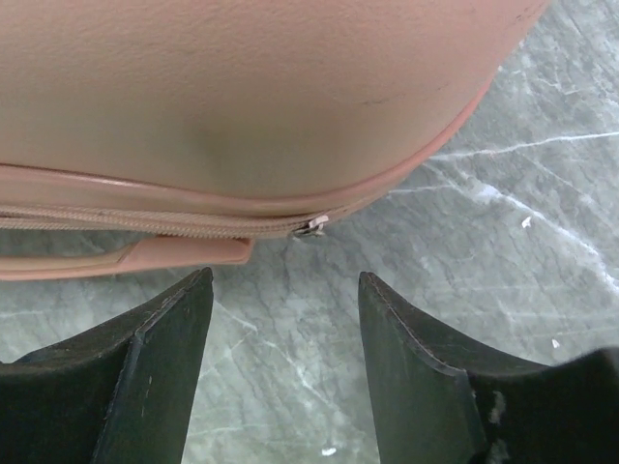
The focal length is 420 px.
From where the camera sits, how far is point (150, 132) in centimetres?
8.7

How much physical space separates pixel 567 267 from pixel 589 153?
0.078m

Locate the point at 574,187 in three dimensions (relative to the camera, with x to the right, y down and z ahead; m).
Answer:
(0.171, -0.029, 0.275)

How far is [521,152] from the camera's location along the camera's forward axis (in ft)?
0.906

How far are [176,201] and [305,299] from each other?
0.523 ft

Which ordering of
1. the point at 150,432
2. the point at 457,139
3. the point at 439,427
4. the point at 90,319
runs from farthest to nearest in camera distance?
the point at 457,139 → the point at 90,319 → the point at 150,432 → the point at 439,427

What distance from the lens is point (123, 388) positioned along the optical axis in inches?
2.94

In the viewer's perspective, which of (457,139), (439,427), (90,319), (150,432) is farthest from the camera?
(457,139)

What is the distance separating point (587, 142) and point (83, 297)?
1.105 ft

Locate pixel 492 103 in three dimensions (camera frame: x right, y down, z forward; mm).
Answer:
(121, -85, 279)

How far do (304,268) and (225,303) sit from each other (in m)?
0.052

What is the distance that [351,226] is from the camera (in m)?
0.264

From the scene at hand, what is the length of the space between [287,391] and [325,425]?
0.098 feet

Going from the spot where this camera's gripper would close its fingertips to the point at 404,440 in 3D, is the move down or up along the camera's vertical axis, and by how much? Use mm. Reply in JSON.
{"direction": "down", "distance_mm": 23}

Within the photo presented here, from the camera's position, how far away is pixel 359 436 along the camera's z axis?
0.249 meters

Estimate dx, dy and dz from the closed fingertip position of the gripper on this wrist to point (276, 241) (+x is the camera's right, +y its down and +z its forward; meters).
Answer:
(-0.011, -0.012, 0.110)

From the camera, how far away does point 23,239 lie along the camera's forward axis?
0.827 feet

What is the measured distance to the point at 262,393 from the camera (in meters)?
0.249

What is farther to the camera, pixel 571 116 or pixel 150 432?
pixel 571 116

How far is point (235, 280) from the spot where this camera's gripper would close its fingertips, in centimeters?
11.4

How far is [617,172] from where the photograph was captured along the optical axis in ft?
0.911

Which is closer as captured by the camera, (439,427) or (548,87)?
(439,427)

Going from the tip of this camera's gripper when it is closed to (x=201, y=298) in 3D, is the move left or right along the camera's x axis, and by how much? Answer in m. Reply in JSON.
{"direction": "left", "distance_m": 0.025}

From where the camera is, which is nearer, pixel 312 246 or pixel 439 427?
pixel 439 427

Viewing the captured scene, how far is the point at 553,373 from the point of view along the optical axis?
0.040m

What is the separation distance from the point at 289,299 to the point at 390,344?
0.165m

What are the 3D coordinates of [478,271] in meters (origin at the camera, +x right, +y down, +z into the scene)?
(0.105, 0.024, 0.265)
